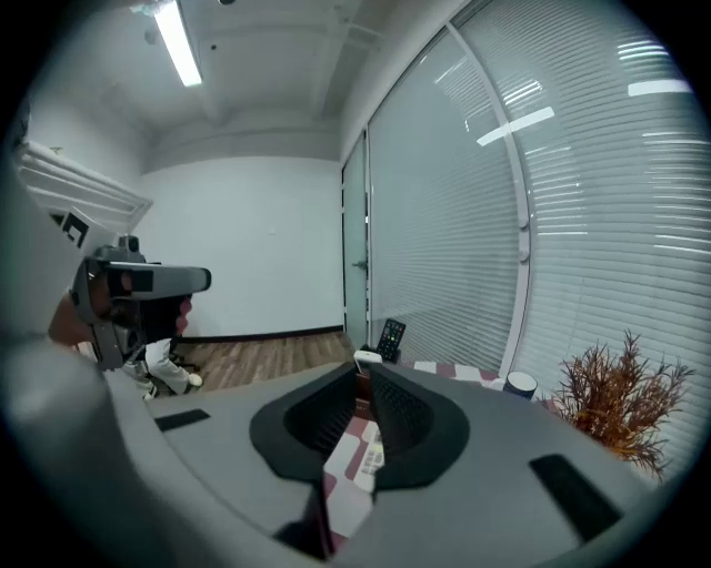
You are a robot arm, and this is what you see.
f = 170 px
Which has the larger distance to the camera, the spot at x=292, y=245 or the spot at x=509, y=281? spot at x=292, y=245
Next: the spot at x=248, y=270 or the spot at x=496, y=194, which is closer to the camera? spot at x=496, y=194
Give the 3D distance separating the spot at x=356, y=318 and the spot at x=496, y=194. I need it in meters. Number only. 1.66
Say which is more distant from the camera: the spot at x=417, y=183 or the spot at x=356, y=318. spot at x=356, y=318
